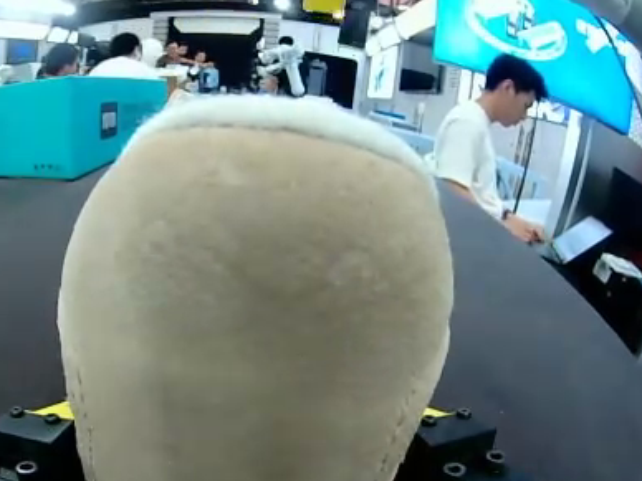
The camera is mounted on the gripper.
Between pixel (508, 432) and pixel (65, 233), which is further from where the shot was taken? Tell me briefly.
Pixel (65, 233) is deeper.
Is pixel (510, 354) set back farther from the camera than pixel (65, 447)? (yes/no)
Yes.
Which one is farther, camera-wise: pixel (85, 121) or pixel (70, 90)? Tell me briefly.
My answer is pixel (85, 121).
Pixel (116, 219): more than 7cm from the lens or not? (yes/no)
No.
